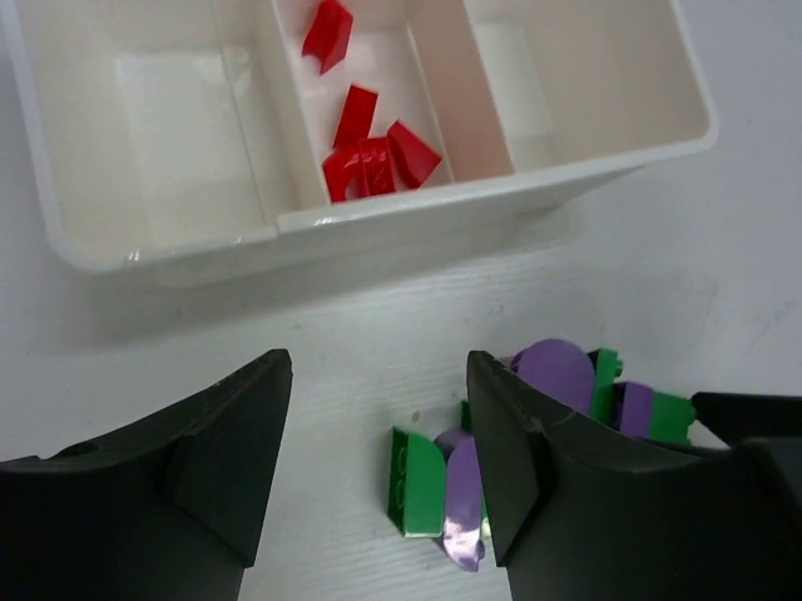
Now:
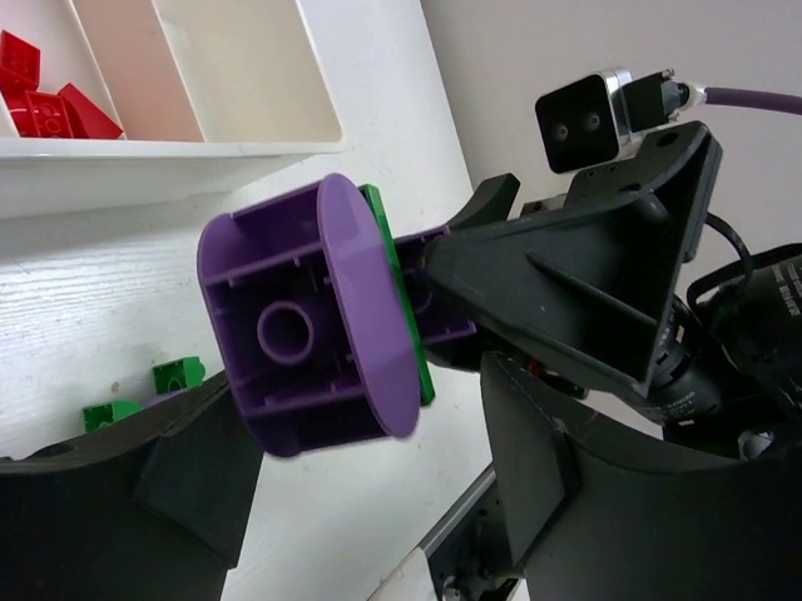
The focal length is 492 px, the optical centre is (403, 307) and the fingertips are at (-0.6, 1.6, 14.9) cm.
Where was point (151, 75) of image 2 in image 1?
[465, 96]
